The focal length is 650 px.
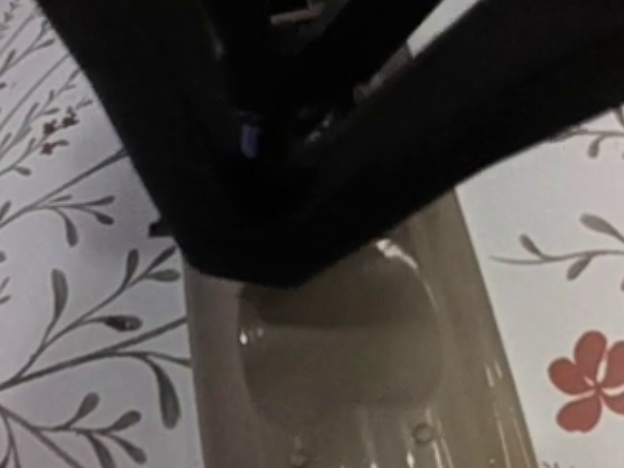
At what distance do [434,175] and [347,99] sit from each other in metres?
0.040

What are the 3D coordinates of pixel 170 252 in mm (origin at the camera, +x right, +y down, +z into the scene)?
(-28, 4, 128)

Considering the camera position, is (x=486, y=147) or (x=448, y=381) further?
(x=448, y=381)

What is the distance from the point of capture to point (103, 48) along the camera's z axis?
0.048 meters

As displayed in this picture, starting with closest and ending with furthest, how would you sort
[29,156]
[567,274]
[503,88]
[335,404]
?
[503,88] → [335,404] → [567,274] → [29,156]

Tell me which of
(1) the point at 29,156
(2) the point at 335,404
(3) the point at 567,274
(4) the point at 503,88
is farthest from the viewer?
(1) the point at 29,156

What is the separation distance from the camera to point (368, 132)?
6.1 centimetres

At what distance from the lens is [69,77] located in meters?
0.154

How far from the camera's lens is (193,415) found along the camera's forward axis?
0.371 ft

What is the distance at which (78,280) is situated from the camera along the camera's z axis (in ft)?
0.420

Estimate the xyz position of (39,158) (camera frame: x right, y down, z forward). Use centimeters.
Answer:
(-6.5, -1.7, 14.4)

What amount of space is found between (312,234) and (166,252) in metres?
0.064

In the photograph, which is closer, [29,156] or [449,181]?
[449,181]

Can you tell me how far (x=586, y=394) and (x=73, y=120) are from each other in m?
0.126

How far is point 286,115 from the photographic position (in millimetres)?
98

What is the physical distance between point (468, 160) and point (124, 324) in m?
0.087

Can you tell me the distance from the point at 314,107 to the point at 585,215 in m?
0.059

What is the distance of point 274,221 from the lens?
0.071 m

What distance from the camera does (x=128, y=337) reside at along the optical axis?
0.399 ft

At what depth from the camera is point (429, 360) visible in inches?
3.55

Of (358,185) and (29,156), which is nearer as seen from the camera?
(358,185)

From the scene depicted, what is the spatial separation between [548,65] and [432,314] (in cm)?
5.5

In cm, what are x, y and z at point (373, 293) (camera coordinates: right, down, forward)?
(0.9, 0.9, 9.4)
